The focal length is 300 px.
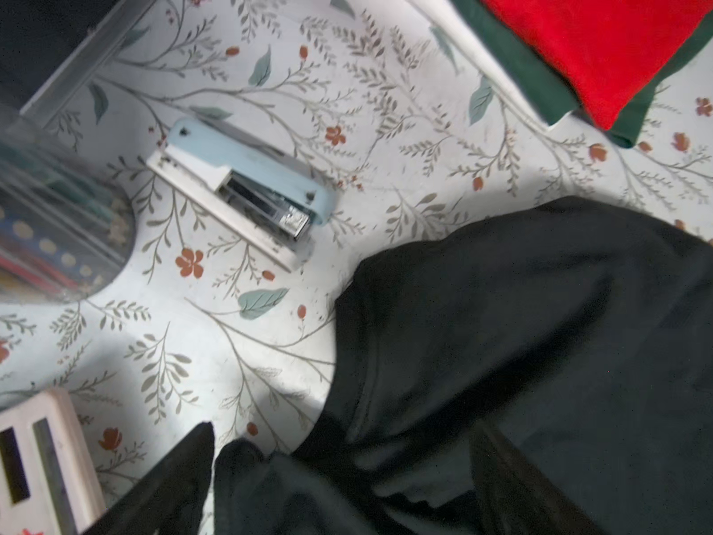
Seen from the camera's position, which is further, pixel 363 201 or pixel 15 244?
pixel 363 201

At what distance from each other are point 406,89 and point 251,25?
0.121m

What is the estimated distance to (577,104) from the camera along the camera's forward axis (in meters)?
0.210

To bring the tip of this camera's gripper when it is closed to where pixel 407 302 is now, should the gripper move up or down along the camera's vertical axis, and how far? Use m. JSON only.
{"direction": "up", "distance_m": 0.030}

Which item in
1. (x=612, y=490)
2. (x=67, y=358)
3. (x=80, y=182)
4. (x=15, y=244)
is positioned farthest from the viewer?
(x=612, y=490)

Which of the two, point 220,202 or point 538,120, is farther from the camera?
point 538,120

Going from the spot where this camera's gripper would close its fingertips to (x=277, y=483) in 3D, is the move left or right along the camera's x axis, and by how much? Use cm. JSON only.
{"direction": "left", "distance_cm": 3.6}

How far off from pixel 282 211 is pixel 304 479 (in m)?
0.139

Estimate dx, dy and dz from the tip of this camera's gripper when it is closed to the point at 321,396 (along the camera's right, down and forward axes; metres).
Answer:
(-0.017, 0.025, 0.095)

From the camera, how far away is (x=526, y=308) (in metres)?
0.188

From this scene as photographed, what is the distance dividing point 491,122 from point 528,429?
0.197 meters

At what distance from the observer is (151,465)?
0.168 meters

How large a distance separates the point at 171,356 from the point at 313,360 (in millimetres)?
86

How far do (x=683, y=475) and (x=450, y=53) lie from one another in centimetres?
32.2

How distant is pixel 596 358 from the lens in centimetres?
17.9

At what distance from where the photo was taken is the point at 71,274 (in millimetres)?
151

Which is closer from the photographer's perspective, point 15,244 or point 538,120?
point 15,244

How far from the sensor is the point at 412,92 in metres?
0.226

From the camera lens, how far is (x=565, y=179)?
0.767 ft

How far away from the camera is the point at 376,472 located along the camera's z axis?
0.578 ft

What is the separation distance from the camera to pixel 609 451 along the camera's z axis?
211 mm

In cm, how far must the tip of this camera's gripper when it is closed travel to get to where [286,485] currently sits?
9.2

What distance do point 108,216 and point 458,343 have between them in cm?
22.0

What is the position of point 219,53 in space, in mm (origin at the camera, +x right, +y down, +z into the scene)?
(-98, -142, 208)

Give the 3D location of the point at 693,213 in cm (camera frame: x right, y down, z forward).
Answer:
(25.9, -3.9, 24.6)

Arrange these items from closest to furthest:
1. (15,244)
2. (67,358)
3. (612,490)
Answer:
(15,244) → (67,358) → (612,490)

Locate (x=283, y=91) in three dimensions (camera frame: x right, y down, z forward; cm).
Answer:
(-5.2, -11.7, 21.1)
